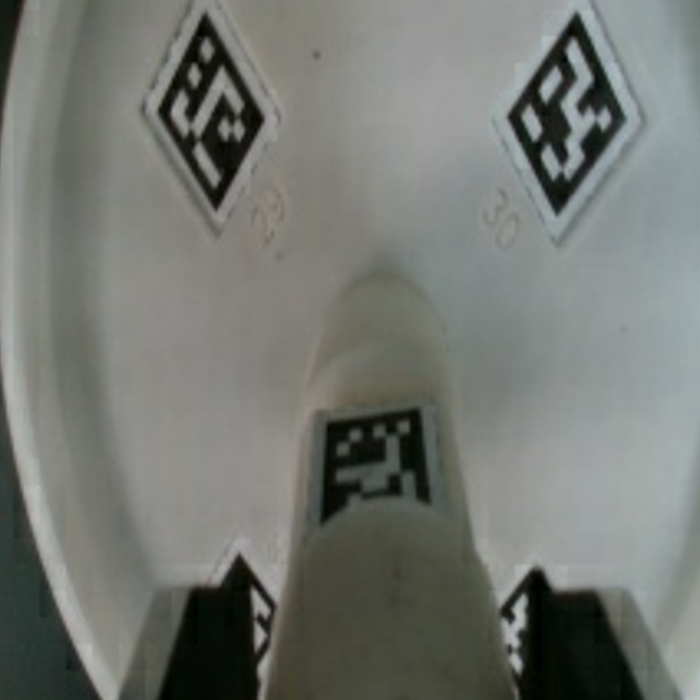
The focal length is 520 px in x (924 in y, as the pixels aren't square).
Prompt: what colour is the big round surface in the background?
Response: It's off-white, with a slightly grey look.

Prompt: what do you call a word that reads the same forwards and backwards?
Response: It's called a palindrome.

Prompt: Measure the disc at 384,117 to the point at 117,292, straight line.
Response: roughly 78 millimetres

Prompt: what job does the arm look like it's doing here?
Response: Probably handling a pale cylindrical part

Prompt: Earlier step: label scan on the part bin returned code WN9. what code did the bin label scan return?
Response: The bin label scan returned WN9.

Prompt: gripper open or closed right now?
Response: Open, at least partly

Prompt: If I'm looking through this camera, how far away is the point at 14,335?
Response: The camera is 136 millimetres from the point at 14,335.

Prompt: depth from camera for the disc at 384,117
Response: 127 millimetres or so.

